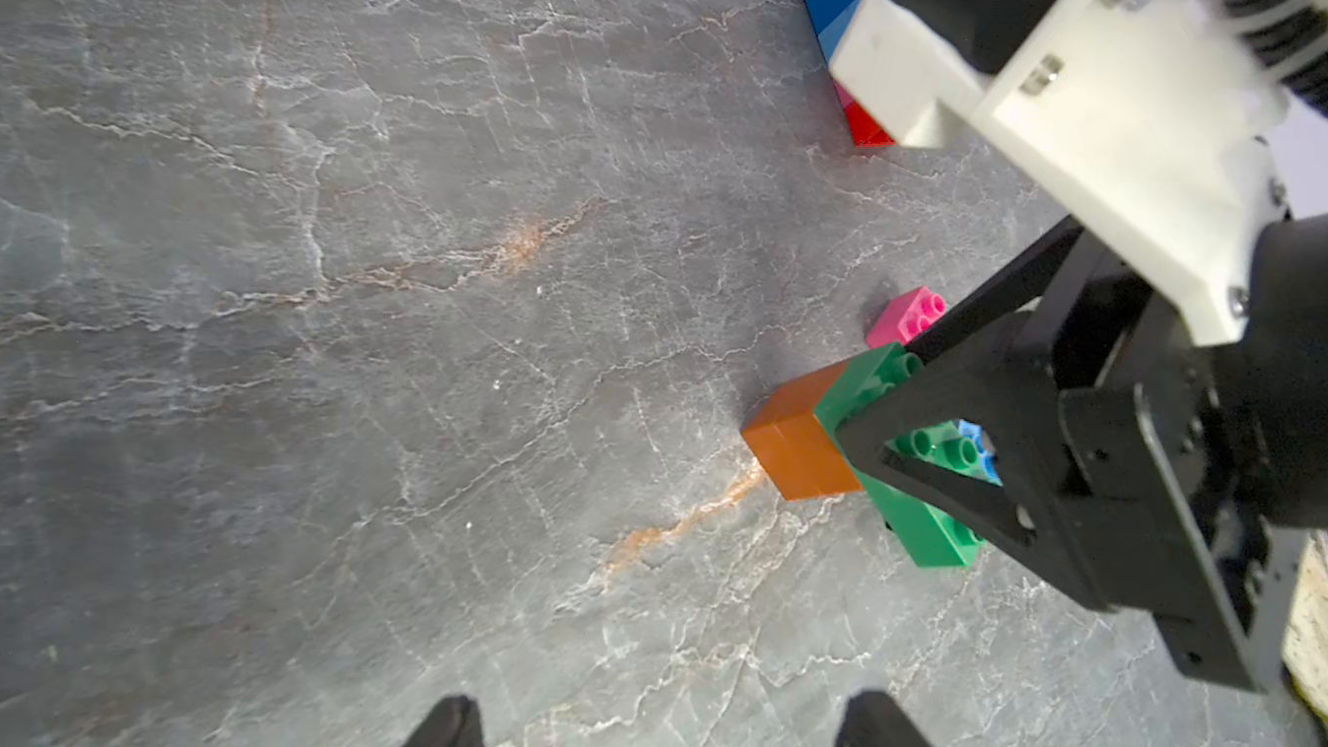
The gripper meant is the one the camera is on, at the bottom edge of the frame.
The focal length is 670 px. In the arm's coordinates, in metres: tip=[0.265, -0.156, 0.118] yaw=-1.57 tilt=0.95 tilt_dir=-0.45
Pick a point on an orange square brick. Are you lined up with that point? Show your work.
Orange square brick: at (798, 455)
Going straight down, the gripper lands at: (450, 680)
Gap right in the picture: about 0.108 m
Gap up in the picture: about 0.065 m
Picture right, in the arm's axes = (cos(yaw), sin(yaw)) = (cos(-1.57), sin(-1.57)) = (0.001, -1.000)
Picture up, in the arm's axes = (-sin(yaw), cos(yaw)) = (1.000, 0.001)
Move = gap right * picture right + gap up * picture up = 0.108 * (0.001, -1.000) + 0.065 * (1.000, 0.001) = (0.065, -0.108) m
Target = tip + move = (0.265, -0.156) + (0.065, -0.108) = (0.330, -0.264) m
Distance to move = sqrt(0.065^2 + (-0.108)^2) = 0.126 m
Lined up (within 0.02 m)? 0.126 >= 0.02, so no
